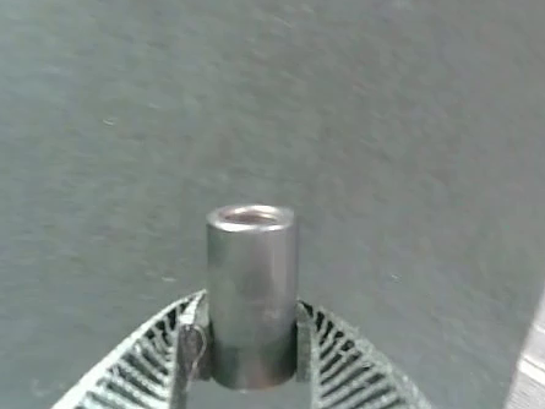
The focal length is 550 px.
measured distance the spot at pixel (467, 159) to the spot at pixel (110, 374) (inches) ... 8.0
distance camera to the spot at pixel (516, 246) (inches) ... 9.4
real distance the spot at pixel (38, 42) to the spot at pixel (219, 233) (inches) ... 6.3
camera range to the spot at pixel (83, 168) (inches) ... 8.2
